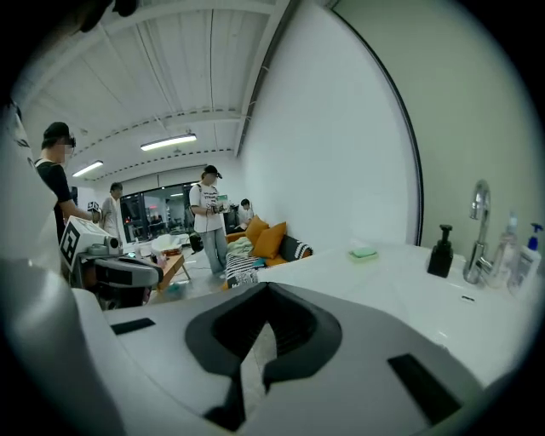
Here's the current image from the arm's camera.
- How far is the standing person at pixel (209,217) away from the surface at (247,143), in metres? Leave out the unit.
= 1.89
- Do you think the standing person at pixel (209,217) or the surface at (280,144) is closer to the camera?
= surface at (280,144)
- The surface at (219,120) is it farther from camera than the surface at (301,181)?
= yes
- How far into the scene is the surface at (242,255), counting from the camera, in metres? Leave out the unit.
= 1.59
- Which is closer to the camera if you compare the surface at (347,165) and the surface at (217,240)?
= surface at (347,165)
